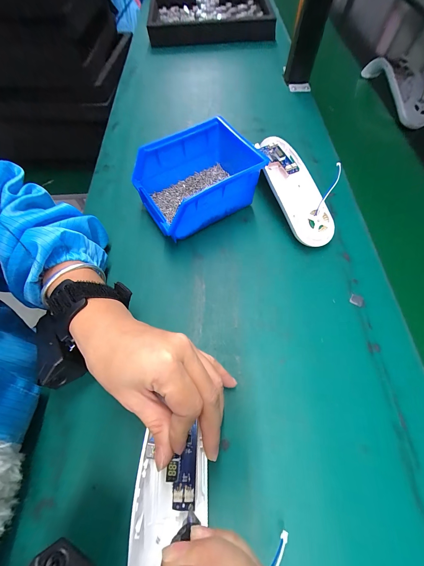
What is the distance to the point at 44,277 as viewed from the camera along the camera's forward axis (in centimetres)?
21.8

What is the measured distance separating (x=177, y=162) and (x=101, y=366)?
0.27 meters

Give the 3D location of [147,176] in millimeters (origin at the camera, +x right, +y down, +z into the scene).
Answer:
(-86, -142, 312)

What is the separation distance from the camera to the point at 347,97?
563 millimetres

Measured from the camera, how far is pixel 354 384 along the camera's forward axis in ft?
0.75

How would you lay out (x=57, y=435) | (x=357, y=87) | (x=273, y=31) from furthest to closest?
1. (x=273, y=31)
2. (x=357, y=87)
3. (x=57, y=435)

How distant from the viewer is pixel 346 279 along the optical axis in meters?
0.28

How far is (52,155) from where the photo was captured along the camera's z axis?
61.9 centimetres

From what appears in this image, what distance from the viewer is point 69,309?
0.619ft

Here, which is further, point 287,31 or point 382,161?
point 287,31

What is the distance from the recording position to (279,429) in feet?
0.70

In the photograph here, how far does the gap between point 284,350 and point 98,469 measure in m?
0.20

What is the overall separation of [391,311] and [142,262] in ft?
0.98

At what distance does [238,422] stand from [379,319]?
18.4 cm

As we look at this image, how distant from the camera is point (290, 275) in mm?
282

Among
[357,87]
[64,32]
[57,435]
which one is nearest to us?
[57,435]

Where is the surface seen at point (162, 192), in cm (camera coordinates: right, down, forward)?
(-7.0, -12.9, 33.3)

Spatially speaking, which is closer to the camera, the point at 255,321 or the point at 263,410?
the point at 263,410

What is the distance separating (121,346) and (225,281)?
151mm

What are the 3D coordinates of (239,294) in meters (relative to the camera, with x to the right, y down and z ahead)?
(0.033, 0.014, 0.275)

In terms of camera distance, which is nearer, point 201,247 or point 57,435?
point 57,435

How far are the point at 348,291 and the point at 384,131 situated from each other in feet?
1.44

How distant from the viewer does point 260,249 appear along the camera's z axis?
0.30 metres
